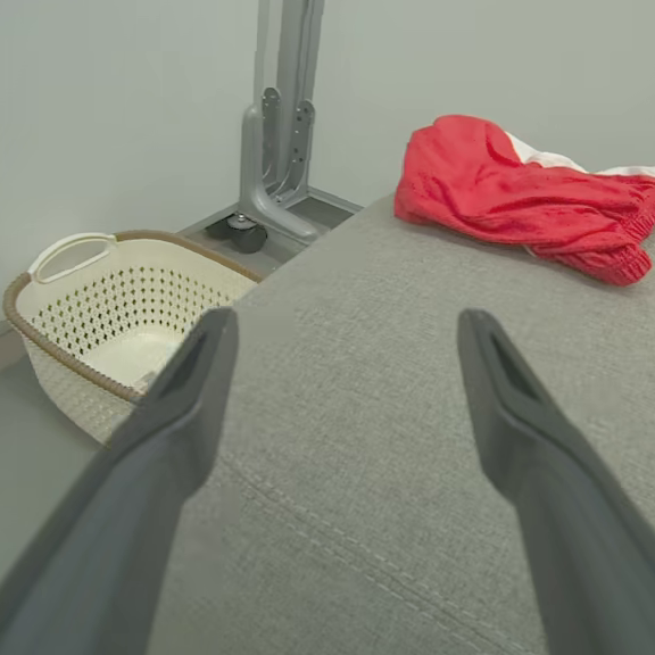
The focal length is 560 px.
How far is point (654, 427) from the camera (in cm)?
26.1
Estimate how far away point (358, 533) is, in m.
0.23
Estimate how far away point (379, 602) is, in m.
0.22
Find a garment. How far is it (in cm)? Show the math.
Pixel: (574, 199)
Edges: (404, 162), (651, 230)
Apparent size = sqrt((651 - 404)^2 + (230 - 162)^2) = 256 px
Physical size: about 17.6 cm
Distance = focal length * physical size / apparent size = 560 * 17.6 / 256 = 38.5 cm
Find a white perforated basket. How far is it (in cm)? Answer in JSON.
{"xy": [105, 313], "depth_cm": 73.2}
